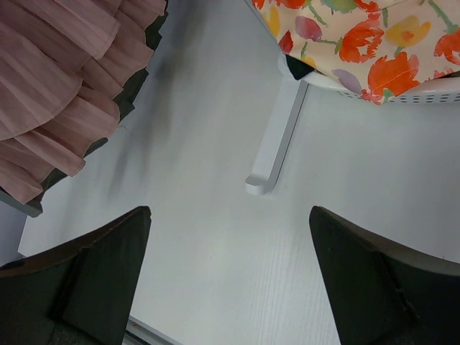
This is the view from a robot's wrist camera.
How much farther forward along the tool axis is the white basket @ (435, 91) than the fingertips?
109 millimeters or so.

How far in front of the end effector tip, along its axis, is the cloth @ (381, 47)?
The cloth @ (381, 47) is 144 millimeters ahead.

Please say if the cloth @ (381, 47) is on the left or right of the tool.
Right, I think.

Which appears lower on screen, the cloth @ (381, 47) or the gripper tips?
In the image, the gripper tips appear lower than the cloth @ (381, 47).

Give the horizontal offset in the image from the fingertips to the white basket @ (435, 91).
I'd say 161 millimeters to the right.

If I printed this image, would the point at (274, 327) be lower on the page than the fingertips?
Yes.

